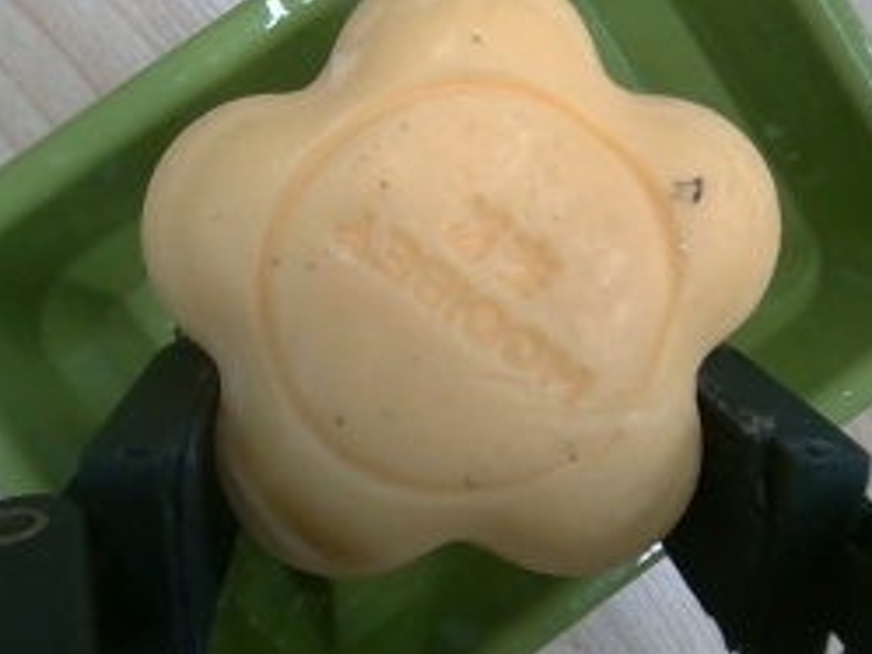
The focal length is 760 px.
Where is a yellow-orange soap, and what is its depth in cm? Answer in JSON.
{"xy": [464, 232], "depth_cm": 6.6}
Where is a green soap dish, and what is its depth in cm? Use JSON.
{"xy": [15, 285], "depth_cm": 10.1}
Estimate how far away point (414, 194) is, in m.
0.066
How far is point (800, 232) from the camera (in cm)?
11.4
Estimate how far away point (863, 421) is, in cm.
14.4
